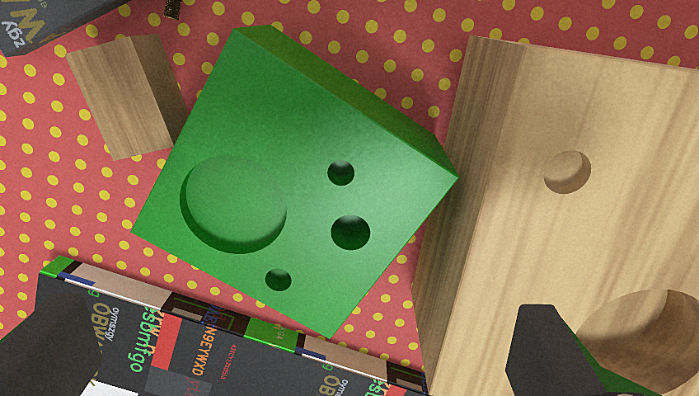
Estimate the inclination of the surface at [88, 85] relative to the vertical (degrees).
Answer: 90
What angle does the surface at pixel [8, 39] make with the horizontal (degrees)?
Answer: 0
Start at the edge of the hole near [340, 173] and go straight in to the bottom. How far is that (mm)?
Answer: 10
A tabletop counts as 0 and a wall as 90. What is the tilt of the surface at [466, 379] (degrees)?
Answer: 0
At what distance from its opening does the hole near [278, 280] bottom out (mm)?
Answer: 7
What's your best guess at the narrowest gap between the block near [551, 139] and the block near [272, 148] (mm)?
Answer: 5
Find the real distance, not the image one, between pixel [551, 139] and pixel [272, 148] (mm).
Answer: 83
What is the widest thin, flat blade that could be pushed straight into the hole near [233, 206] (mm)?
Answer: 36
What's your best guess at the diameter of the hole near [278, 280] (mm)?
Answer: 10
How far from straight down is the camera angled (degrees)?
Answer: 23
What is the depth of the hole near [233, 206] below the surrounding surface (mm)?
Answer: 6
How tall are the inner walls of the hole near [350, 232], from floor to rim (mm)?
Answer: 15
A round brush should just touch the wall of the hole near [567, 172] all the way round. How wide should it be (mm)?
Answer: 13
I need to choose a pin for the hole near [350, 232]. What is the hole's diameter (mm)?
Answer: 14
